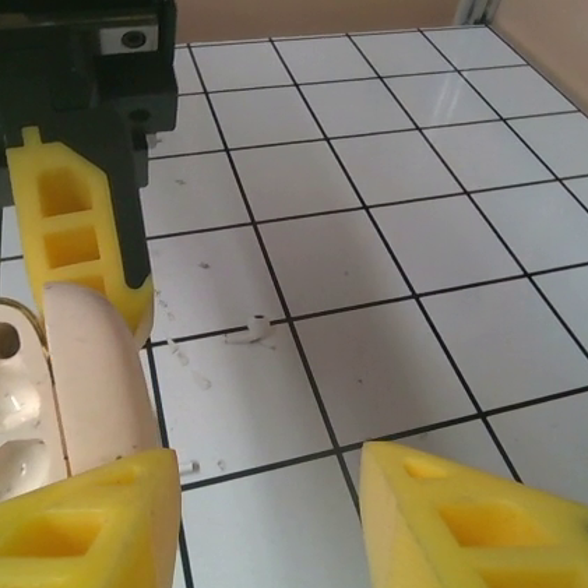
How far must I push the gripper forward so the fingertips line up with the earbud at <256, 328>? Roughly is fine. 0.26 meters
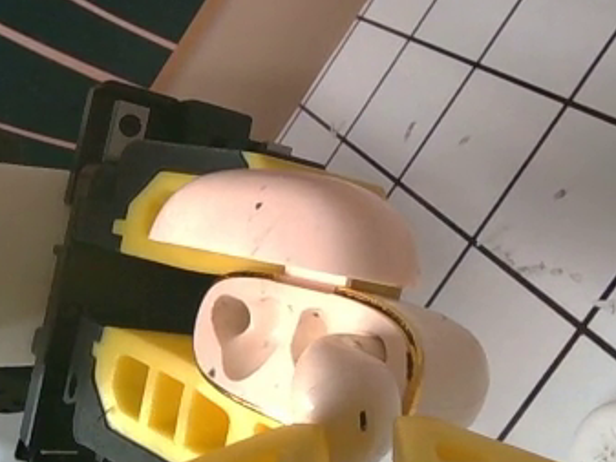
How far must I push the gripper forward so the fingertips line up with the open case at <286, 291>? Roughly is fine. 0.03 meters
